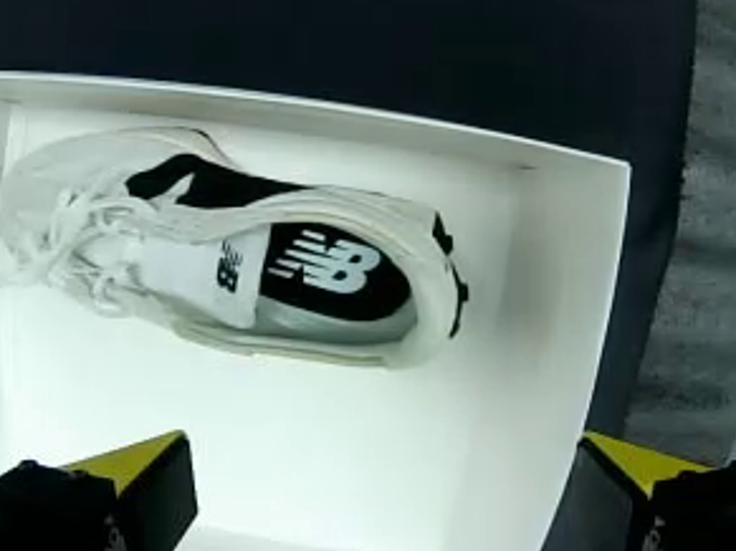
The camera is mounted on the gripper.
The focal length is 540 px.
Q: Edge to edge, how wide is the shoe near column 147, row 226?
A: Approximately 8.7 cm.
